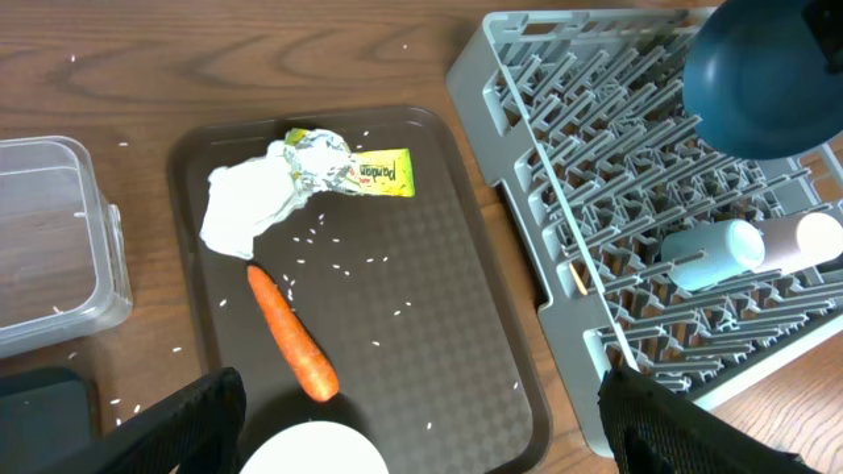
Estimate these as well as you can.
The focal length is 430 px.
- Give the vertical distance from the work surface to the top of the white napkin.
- 0.9 inches
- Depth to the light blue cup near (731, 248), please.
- 18.0 inches
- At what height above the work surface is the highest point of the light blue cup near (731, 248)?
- 4.4 inches
